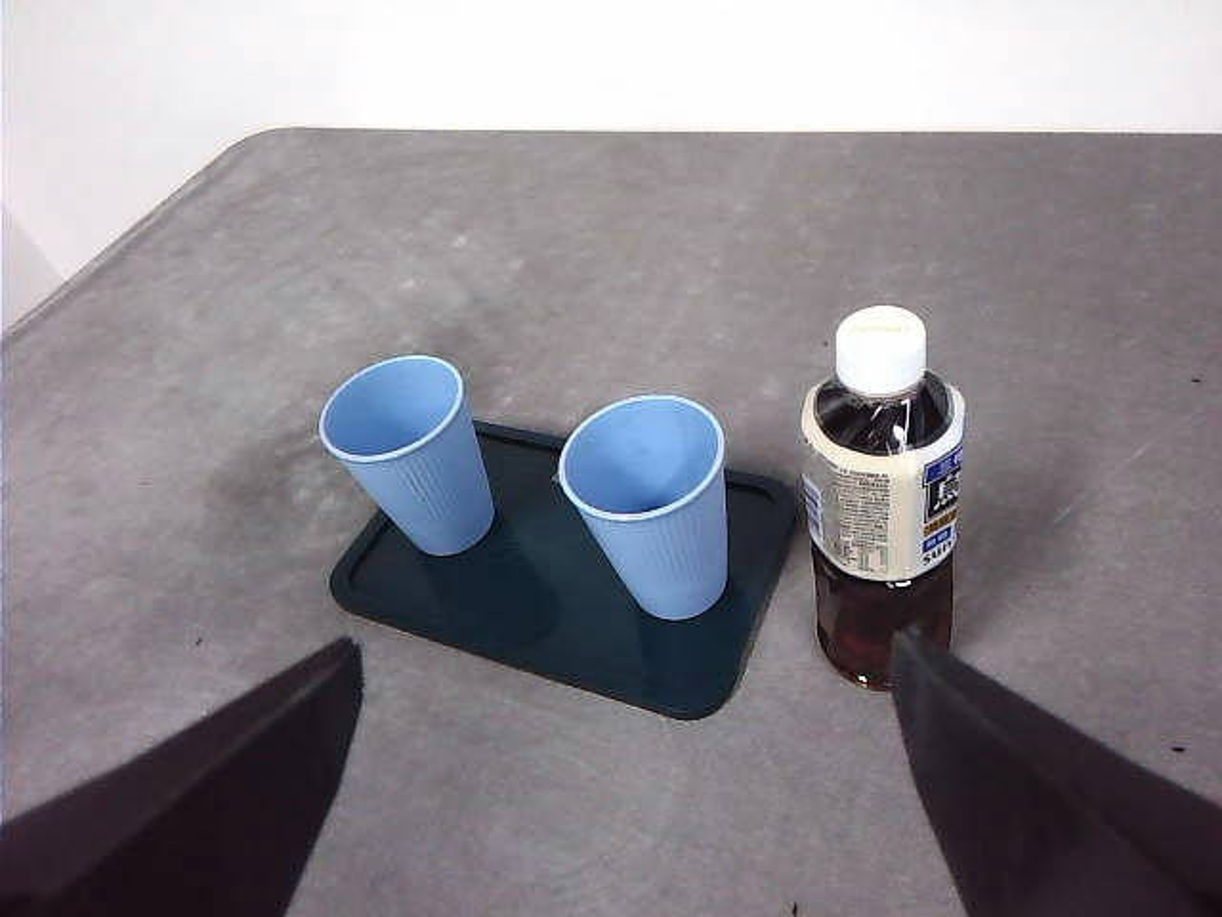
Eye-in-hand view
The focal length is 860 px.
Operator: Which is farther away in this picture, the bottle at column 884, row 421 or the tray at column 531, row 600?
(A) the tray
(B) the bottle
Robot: (A) the tray
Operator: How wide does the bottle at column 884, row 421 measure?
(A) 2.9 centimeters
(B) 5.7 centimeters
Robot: (B) 5.7 centimeters
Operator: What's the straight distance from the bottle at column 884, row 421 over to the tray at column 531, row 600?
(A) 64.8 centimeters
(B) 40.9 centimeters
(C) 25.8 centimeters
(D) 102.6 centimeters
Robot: (C) 25.8 centimeters
